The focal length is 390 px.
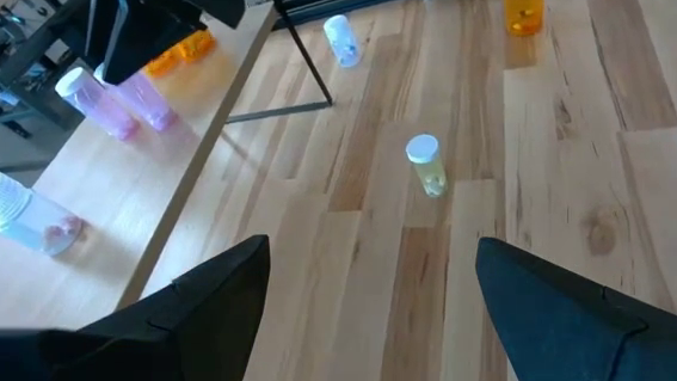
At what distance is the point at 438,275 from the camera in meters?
0.314

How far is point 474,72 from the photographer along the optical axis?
0.430 m

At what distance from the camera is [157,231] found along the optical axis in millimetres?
254

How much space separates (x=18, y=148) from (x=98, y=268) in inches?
154.74

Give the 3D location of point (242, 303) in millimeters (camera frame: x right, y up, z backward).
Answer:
(-20, -24, -83)

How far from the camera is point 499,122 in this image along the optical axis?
0.377m

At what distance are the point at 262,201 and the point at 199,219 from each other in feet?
0.284

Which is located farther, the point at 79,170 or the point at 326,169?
the point at 326,169

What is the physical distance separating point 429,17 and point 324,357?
1.478 feet

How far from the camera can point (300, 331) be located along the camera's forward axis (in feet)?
1.097

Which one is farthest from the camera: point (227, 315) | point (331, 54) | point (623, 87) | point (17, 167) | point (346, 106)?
point (17, 167)

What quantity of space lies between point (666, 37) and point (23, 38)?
415.5cm

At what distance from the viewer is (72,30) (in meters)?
2.867

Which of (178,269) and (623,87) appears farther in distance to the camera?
(178,269)

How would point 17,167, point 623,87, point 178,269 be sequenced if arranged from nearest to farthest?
point 623,87, point 178,269, point 17,167

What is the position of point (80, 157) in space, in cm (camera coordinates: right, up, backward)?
(-23.9, 3.1, -36.0)

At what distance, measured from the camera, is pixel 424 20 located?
1.725 feet

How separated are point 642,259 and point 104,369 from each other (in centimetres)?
32.3

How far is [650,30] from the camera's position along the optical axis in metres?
0.368

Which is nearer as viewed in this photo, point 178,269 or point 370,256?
point 370,256

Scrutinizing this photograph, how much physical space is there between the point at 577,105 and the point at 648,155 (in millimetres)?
78

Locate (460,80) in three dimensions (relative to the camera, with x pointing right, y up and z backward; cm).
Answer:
(13.7, 12.4, -43.1)

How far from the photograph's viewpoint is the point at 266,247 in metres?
0.102
